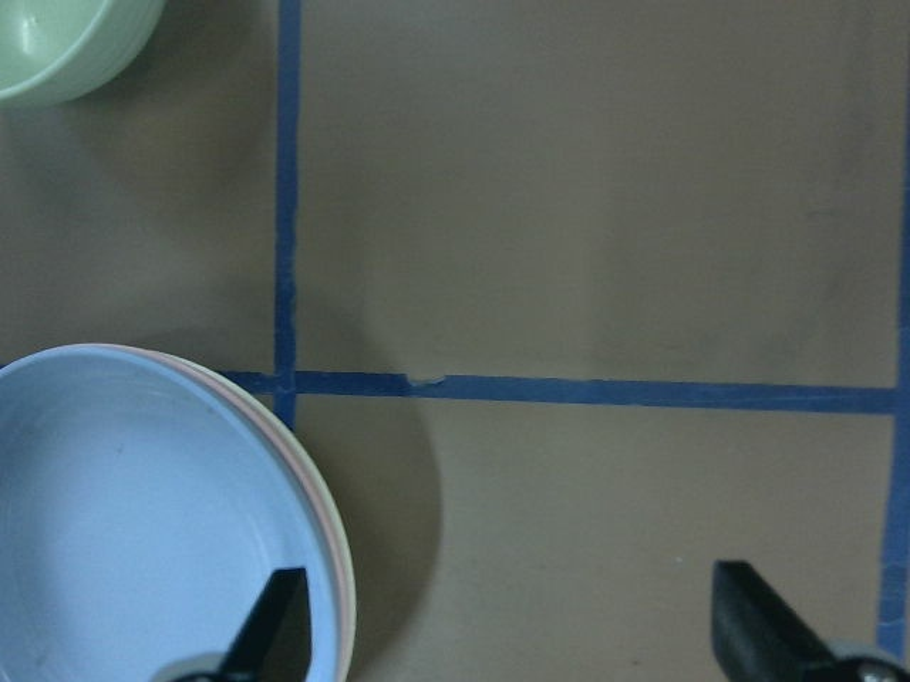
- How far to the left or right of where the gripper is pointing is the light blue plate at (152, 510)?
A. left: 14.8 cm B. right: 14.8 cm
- A
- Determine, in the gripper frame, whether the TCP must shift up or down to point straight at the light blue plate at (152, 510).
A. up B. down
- B
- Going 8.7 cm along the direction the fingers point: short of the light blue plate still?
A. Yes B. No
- A
